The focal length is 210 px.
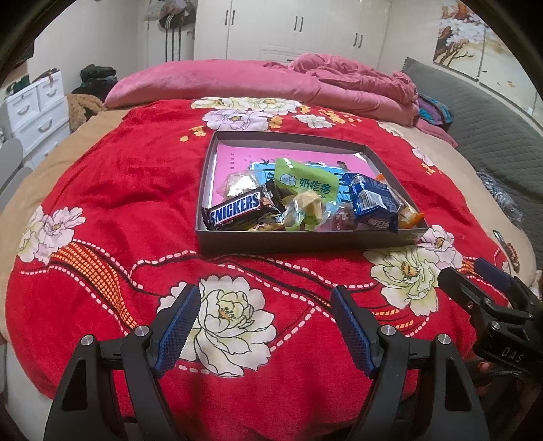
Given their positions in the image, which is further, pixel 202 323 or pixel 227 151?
pixel 227 151

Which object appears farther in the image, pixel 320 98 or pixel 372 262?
pixel 320 98

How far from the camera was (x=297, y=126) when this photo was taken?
41.5 cm

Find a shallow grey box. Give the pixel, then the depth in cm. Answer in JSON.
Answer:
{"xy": [305, 242], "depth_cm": 20.8}

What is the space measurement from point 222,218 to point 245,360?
0.129m

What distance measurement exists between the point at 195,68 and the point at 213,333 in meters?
0.776

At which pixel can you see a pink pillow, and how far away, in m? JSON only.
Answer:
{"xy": [210, 81], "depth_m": 0.522}

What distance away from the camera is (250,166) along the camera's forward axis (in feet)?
1.021

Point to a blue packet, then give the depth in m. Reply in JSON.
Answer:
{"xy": [373, 200], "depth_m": 0.192}

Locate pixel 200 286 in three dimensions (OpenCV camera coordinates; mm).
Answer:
(-60, 48, 177)

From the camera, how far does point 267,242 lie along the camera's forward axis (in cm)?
20.3

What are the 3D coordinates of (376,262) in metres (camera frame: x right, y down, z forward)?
(0.129, 0.035, 0.224)

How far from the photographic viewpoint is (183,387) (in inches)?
4.53

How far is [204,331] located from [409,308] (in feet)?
0.692

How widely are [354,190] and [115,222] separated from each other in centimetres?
27.4

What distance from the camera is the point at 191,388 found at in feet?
0.380

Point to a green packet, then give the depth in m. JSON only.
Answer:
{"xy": [307, 181], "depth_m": 0.227}

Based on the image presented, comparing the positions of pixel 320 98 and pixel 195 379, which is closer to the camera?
pixel 195 379

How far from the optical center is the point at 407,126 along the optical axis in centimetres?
87.1

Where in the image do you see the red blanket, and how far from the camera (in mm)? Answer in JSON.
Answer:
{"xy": [136, 190], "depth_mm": 249}

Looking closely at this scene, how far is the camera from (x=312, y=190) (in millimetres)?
212

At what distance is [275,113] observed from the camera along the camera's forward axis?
481 millimetres
